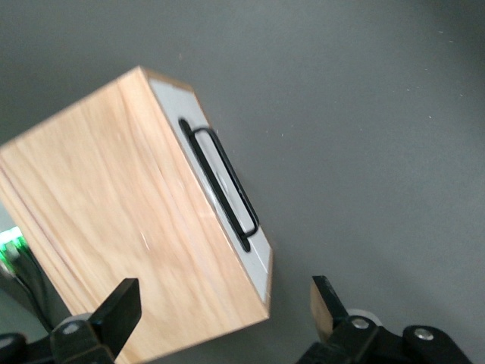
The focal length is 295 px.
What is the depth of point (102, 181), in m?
0.362
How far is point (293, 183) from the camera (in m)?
0.551
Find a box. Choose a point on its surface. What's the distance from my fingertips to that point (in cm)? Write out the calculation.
Where the fingertips would meet: pixel (226, 296), depth ~ 16.4 cm
Box: pixel (129, 220), depth ~ 36.9 cm
Forward = object depth - fingertip depth = 36.9 - 16.4 = 20.5 cm
Right of the fingertips ~ -13.4 cm
Down from the fingertips ~ -1.8 cm
Distance = sqrt(forward**2 + right**2 + down**2) = sqrt(20.5**2 + (-13.4)**2 + (-1.8)**2) = 24.6 cm
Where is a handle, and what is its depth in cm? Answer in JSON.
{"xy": [234, 180], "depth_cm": 39.6}
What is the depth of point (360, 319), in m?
0.106
